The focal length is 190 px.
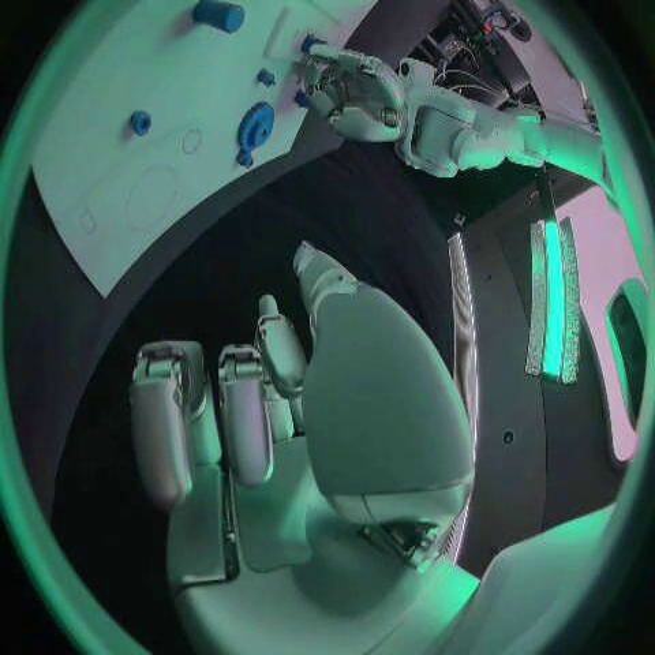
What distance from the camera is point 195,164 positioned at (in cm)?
15.0

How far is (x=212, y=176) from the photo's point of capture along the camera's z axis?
0.628 feet

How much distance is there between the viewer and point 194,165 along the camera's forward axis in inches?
5.86
